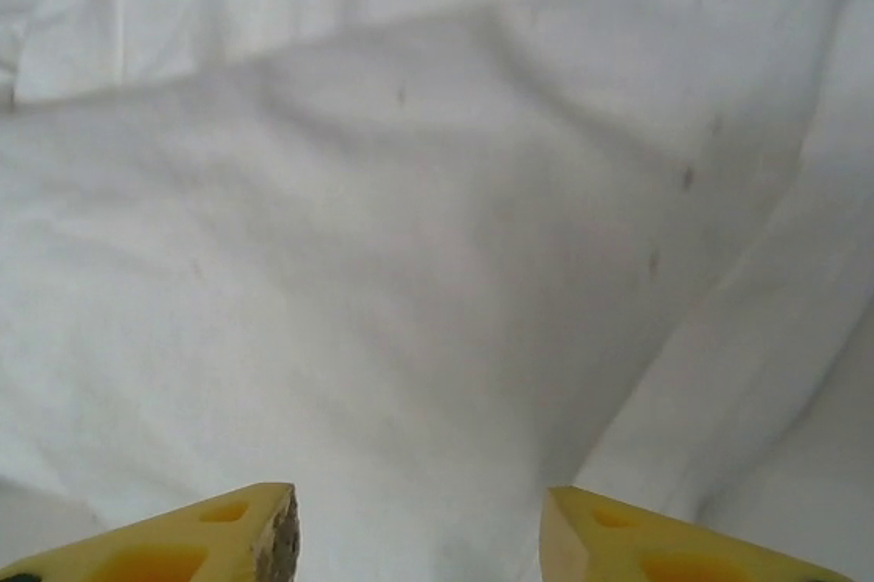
Looking down the gripper's axis, the fingertips are behind the shirt at <384, 236> by 4 inches.
